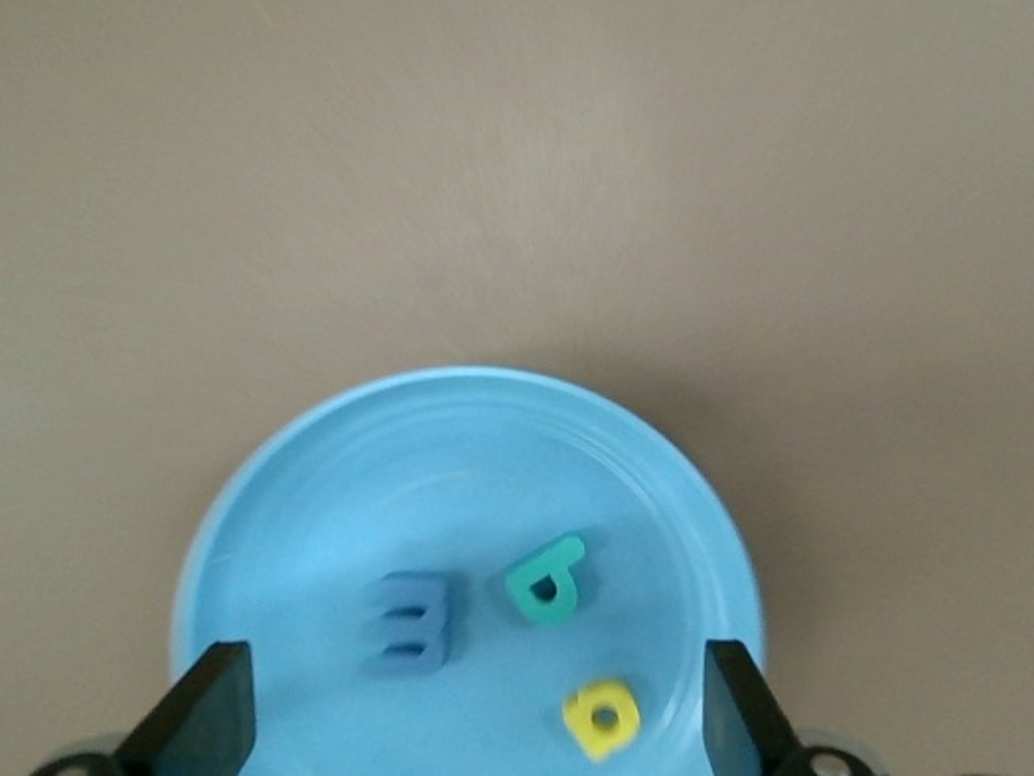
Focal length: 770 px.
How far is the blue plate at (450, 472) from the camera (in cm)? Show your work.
Real span ≈ 19.1 cm
Edges: (178, 600), (758, 600)
Span in the image = 758 − 178 = 580 px
Depth = focal length × real span ÷ span in the image = 770 × 19.1 ÷ 580 = 25.4 cm
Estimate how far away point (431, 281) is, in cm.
26.4
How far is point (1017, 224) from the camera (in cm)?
26.7
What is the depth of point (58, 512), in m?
0.268
